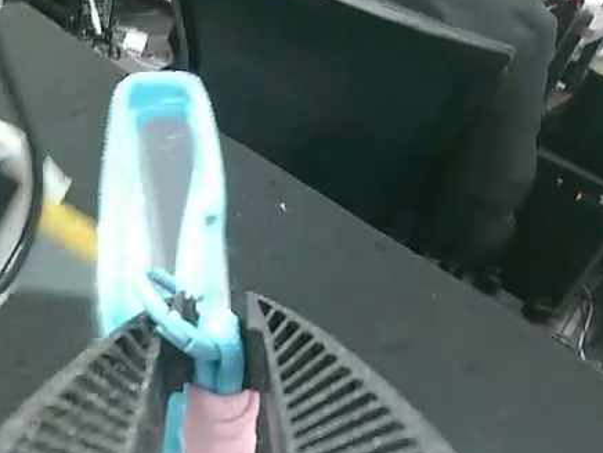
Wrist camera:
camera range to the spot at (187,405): 131 mm
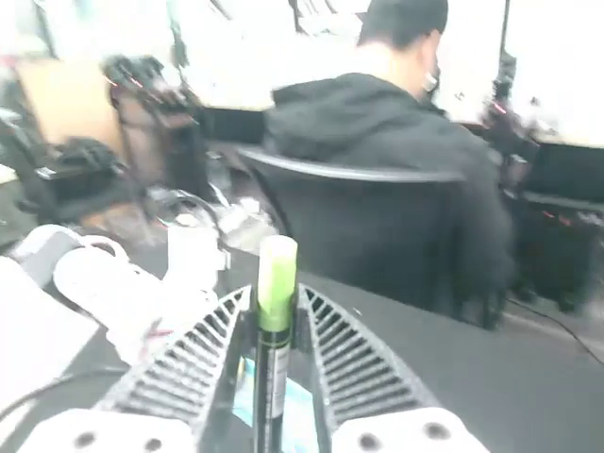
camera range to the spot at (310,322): 110 mm
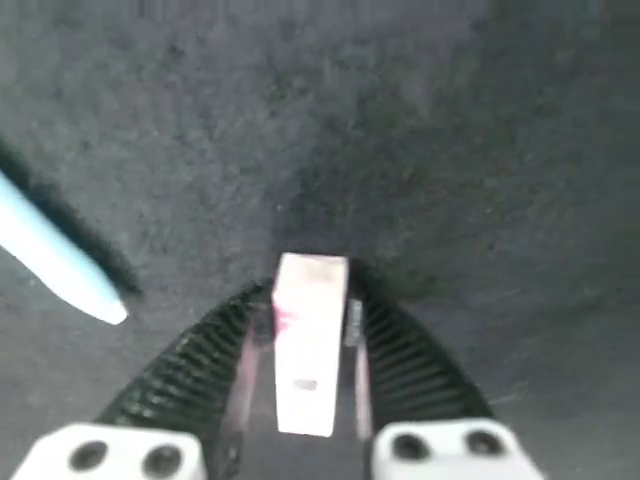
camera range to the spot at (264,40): 87 mm
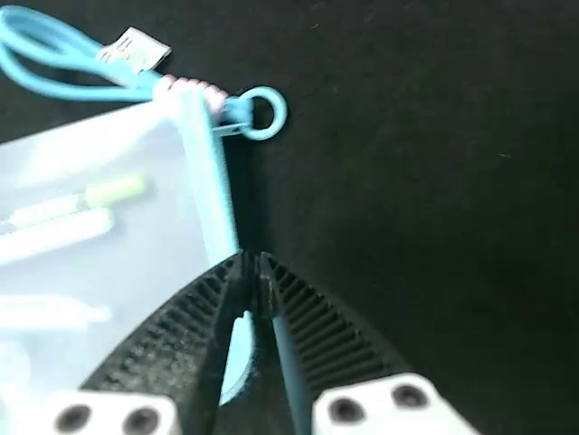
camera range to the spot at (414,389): 85 mm
